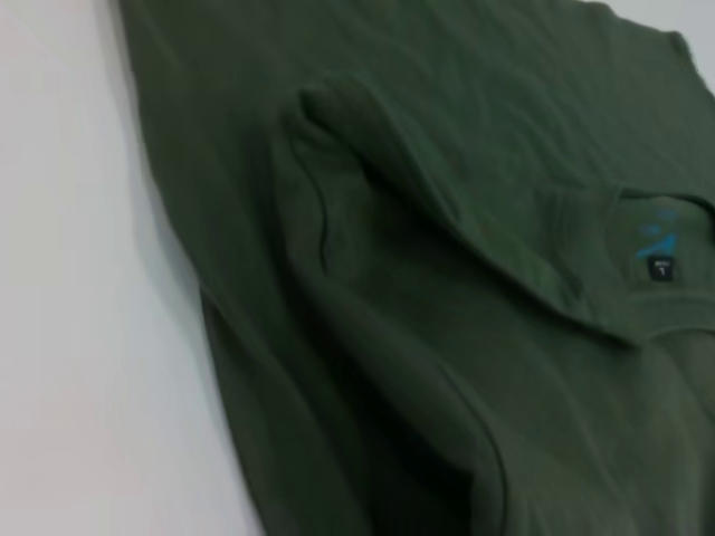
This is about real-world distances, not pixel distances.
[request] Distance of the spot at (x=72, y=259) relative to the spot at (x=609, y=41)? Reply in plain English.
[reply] Measured in 3D, the distance from the spot at (x=609, y=41) to the spot at (x=72, y=259) is 445 mm.
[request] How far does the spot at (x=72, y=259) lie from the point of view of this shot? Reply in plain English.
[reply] In camera coordinates, the spot at (x=72, y=259) has a depth of 201 mm.
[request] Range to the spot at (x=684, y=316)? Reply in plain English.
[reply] The spot at (x=684, y=316) lies at roughly 338 mm from the camera.
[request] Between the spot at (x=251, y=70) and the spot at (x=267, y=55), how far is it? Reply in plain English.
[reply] The distance separating the spot at (x=267, y=55) and the spot at (x=251, y=70) is roughly 16 mm.
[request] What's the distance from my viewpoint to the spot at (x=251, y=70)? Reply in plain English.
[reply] From the viewpoint of this photo, the spot at (x=251, y=70) is 285 mm away.
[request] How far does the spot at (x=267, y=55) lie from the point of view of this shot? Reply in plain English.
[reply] Seen from the camera, the spot at (x=267, y=55) lies at a depth of 296 mm.
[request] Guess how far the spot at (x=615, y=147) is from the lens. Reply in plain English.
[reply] The distance from the camera to the spot at (x=615, y=147) is 413 mm.
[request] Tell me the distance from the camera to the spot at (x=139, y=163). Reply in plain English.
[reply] The distance between the camera and the spot at (x=139, y=163) comes out to 233 mm.
